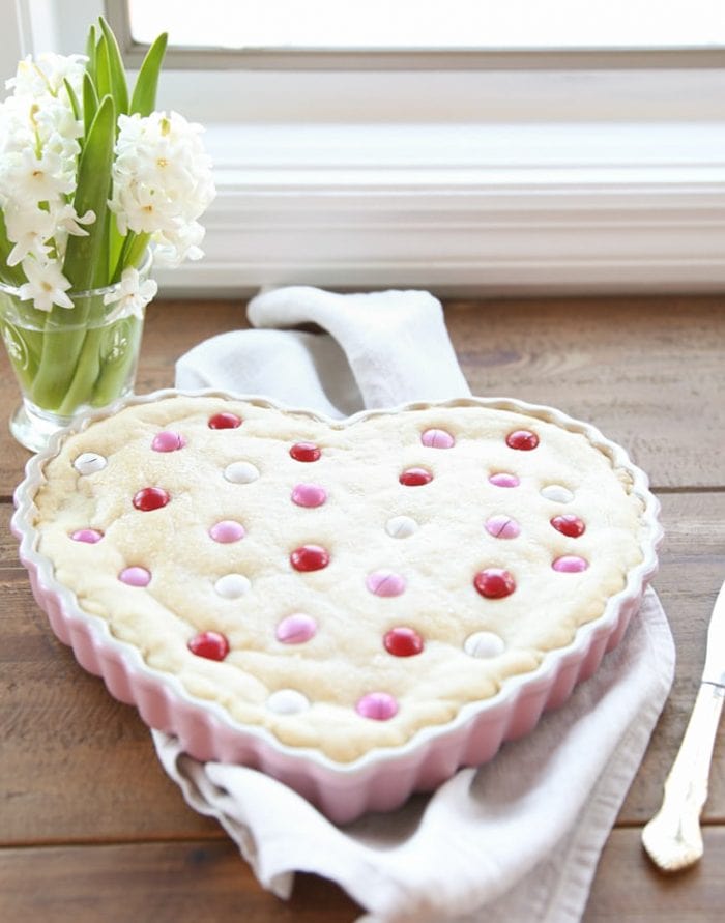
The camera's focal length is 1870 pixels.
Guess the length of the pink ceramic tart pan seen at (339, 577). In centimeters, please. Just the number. 26.8
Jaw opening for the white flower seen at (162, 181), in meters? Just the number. 0.045
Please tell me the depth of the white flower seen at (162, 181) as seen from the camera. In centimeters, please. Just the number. 83.8
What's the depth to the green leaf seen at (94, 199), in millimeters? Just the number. 852
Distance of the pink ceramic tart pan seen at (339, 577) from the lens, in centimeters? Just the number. 80.4
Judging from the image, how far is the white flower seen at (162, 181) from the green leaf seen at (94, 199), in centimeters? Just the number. 3.5
